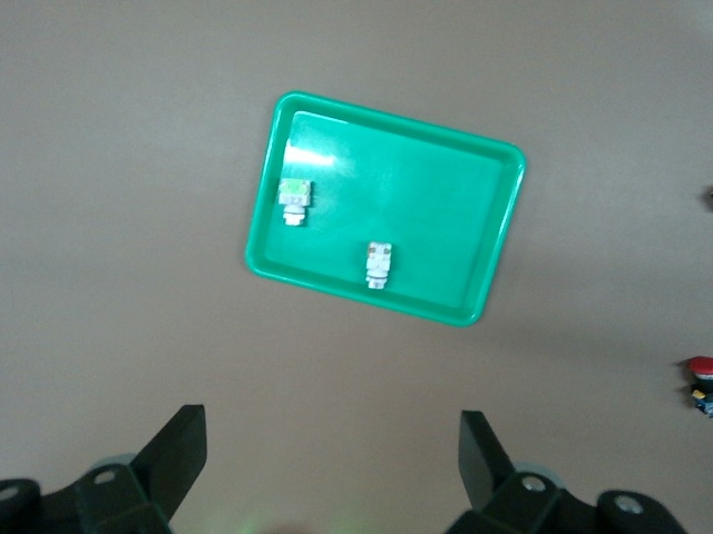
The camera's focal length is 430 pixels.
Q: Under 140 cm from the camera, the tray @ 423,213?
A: Yes.
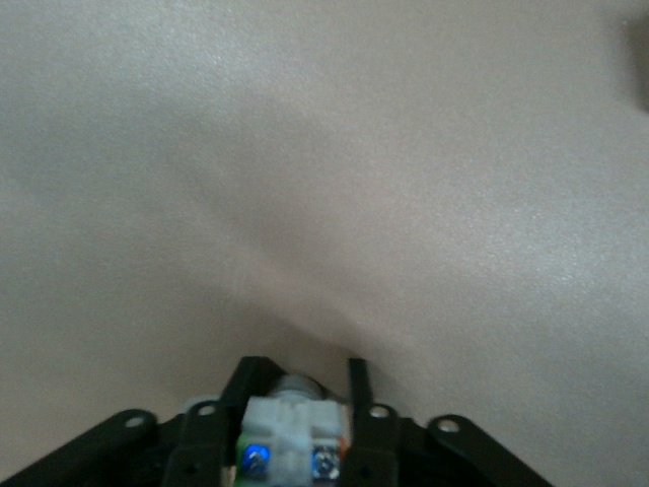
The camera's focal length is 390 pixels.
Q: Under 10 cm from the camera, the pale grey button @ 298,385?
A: No.
